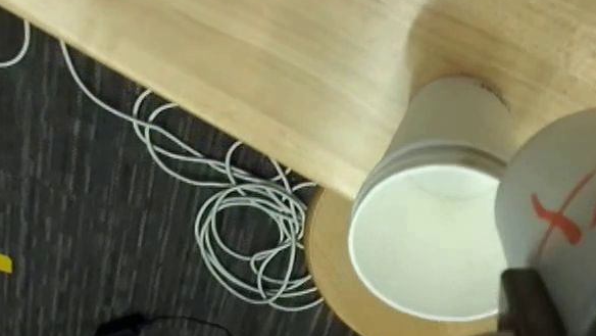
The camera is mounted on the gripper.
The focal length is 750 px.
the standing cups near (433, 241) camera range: 0.32 m
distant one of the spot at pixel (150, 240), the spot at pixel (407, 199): The spot at pixel (150, 240)
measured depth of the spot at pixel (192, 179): 1.64 m
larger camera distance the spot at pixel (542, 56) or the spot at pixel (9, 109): The spot at pixel (9, 109)
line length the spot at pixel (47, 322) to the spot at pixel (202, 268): 0.49 m
